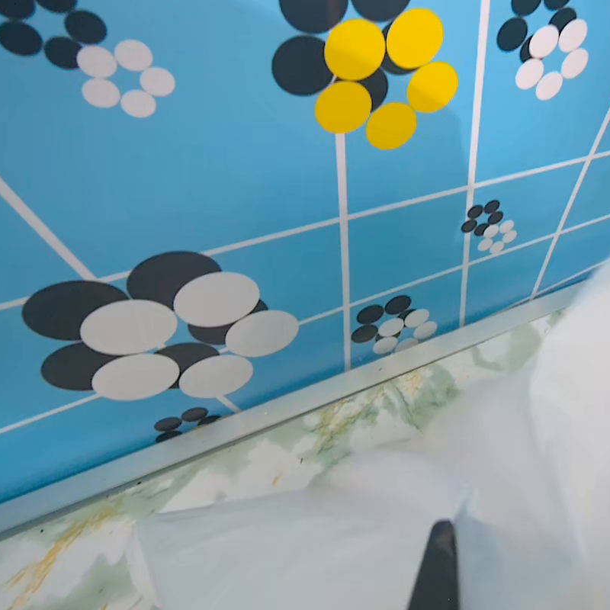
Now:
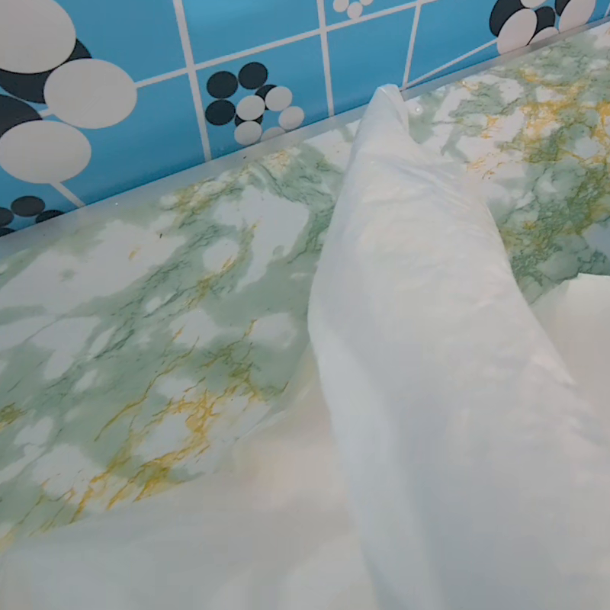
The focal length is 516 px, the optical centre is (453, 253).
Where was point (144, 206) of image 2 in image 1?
[290, 425]
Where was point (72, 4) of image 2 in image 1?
[261, 277]
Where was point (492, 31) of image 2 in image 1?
out of view
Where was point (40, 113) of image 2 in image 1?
[219, 351]
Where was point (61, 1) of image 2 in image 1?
[253, 276]
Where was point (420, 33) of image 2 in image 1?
[555, 254]
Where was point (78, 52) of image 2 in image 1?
[259, 307]
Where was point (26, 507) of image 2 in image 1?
out of view
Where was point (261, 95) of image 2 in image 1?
[402, 317]
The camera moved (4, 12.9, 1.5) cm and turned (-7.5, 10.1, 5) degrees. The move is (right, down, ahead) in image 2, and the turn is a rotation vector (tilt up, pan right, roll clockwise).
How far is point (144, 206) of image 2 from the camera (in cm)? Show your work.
In image 1: (290, 425)
Lens distortion: small, but non-square pixels can throw off triangulation
Depth ≈ 40.6 cm
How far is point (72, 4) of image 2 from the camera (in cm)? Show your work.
In image 1: (261, 277)
Lens distortion: small, but non-square pixels can throw off triangulation
Depth ≈ 31.9 cm
